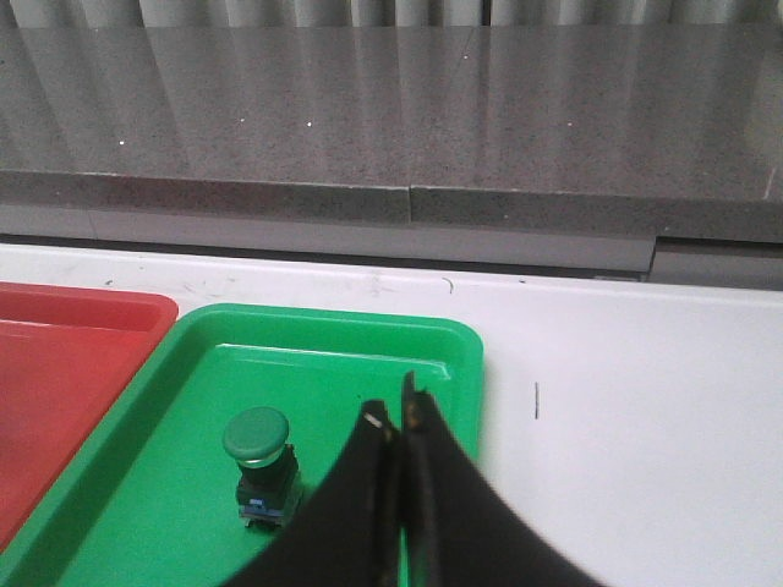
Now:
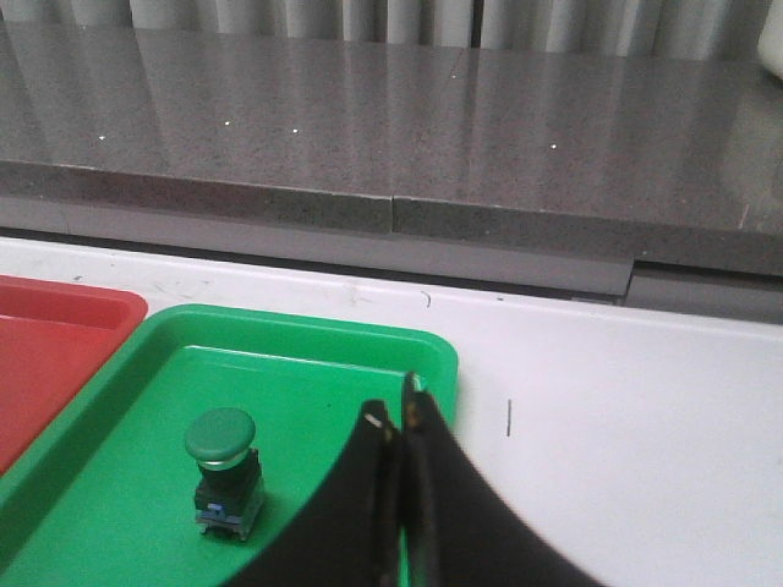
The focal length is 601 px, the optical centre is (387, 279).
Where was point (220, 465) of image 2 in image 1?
[258, 463]
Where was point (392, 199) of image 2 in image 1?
[408, 189]
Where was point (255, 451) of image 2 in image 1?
[290, 447]
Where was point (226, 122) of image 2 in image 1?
[241, 120]
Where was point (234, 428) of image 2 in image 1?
[268, 427]
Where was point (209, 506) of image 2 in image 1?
[251, 502]
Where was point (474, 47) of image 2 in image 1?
[484, 24]
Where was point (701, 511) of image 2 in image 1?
[732, 486]
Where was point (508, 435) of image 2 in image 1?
[536, 418]
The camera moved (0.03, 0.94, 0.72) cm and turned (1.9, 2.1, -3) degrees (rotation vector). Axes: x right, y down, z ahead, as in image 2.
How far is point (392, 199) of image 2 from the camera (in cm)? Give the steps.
Same point in image 1: (408, 189)
Lens distortion: small
Corrected for the turn = (408, 189) rotated by (-1.9, -2.1, 3) degrees = (390, 210)
Disparity in y = 210 - 199 = 11 px
Pixels from centre = 210 - 279 = -69 px
Depth = (focal length * move down - pixels from centre * move ahead) / disparity = (601 * 0.94 - (-69) * 0.72) / 11 = (564.94 - (-49.68)) / 11 = 614.62 / 11 = 55.9 cm
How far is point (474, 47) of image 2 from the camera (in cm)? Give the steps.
Same point in image 1: (484, 24)
Lens distortion: small
Corrected for the turn = (484, 24) rotated by (-1.9, -2.1, 3) degrees = (473, 53)
Disparity in y = 53 - 47 = 6 px, too small to triangulate
Estimated depth ~ 109.3 cm
